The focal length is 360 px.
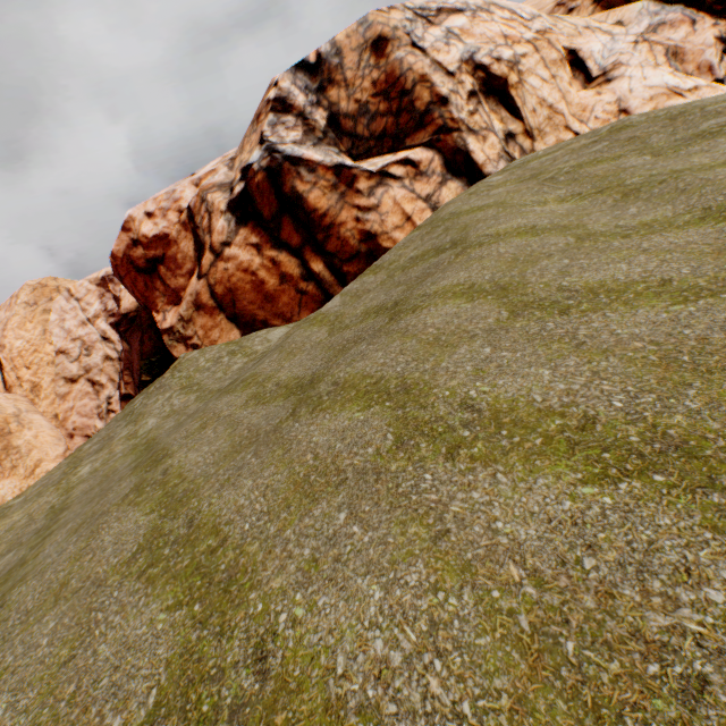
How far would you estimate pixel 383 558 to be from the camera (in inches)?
118

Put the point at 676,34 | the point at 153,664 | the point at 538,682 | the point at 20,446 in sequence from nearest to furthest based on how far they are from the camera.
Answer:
1. the point at 538,682
2. the point at 153,664
3. the point at 20,446
4. the point at 676,34

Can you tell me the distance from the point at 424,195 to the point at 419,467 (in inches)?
695

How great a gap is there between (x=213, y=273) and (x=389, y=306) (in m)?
16.1

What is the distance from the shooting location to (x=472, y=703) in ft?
6.59

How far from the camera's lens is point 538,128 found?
65.6 ft

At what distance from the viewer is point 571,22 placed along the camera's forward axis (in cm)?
2511

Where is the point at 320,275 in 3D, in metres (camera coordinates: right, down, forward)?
(-2.33, -4.81, 19.84)

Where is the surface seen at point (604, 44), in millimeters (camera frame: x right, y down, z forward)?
(15938, -21038, 24000)

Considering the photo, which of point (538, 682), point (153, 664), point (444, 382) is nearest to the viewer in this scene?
point (538, 682)

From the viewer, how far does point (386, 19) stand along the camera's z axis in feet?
62.5

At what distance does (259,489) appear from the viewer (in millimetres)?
4949

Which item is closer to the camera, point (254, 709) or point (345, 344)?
point (254, 709)

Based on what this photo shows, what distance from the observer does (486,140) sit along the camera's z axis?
18.3 meters

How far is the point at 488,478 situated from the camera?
3324mm

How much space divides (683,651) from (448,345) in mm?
4405

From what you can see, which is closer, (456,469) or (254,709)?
(254,709)

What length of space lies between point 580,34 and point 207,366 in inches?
1293

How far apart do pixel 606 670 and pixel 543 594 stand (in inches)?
18.2

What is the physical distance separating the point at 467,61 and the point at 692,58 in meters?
17.5

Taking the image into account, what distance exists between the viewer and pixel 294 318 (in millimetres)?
21156

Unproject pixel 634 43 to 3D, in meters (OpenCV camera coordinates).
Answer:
(18.10, -21.28, 24.19)
